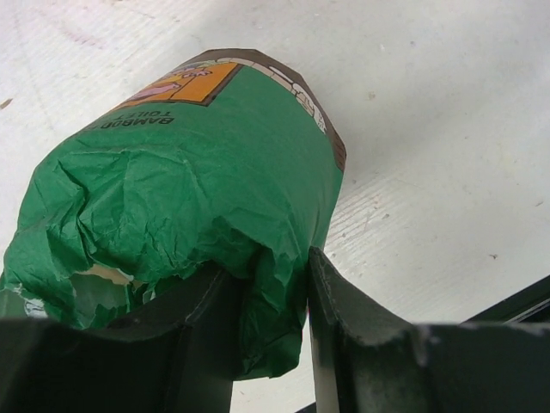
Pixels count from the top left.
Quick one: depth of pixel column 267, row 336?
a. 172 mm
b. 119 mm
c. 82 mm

b.

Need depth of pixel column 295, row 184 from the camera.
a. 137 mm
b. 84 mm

a.

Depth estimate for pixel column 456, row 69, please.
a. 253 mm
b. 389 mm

a.

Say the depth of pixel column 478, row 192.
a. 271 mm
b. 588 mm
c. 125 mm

a.

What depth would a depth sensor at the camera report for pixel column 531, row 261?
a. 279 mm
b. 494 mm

a.

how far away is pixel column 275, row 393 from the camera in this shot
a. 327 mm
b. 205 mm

a.

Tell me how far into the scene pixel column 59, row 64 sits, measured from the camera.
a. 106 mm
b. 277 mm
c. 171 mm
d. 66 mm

b.

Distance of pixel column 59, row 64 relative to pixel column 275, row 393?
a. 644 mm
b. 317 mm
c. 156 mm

b.

